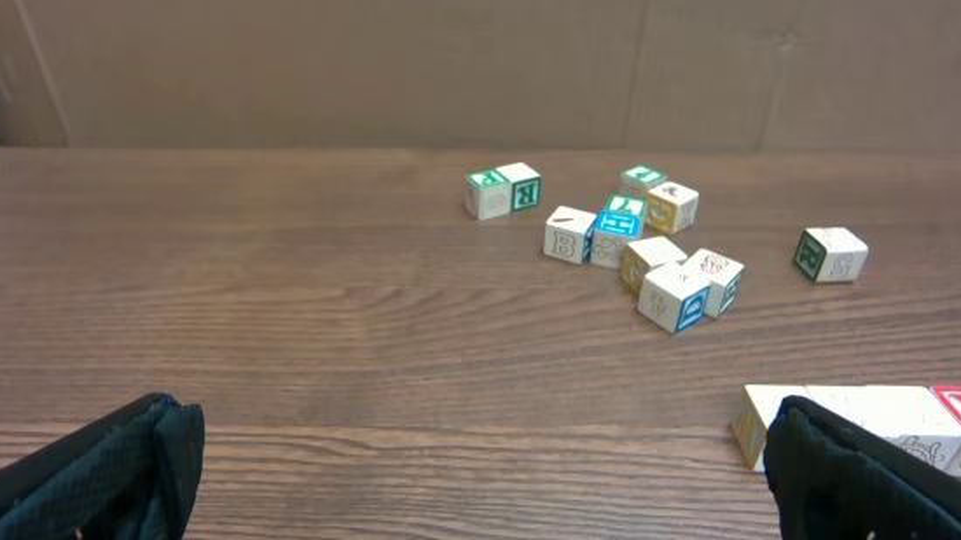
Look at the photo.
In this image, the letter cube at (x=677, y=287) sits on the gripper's right.
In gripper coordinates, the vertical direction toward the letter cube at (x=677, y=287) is down.
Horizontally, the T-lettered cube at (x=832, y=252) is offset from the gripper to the right.
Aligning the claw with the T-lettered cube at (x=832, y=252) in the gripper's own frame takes 25.3 cm right and 11.4 cm down.
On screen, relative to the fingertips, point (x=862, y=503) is lower.
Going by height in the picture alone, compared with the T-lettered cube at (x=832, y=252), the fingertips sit lower.
